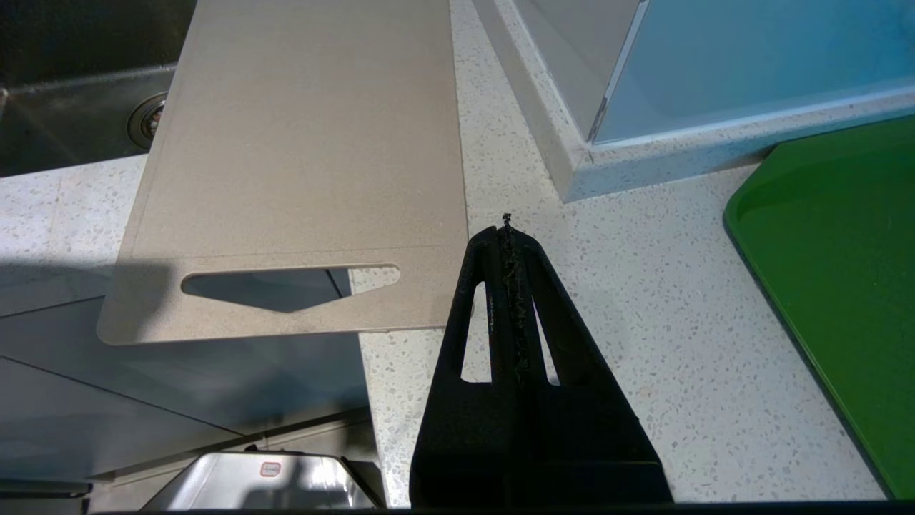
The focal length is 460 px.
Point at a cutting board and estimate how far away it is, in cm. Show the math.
Pixel: (303, 174)
Opposite edges: (144, 172), (462, 172)
Size in pixels = 462 - 144 = 318 px
Physical size ≈ 25.6 cm
Distance from the camera = focal length * physical size / size in pixels = 460 * 25.6 / 318 = 37.0 cm
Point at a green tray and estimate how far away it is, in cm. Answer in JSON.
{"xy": [820, 208], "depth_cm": 36.8}
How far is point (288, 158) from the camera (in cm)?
37.4
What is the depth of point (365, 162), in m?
0.373
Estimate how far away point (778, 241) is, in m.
0.353
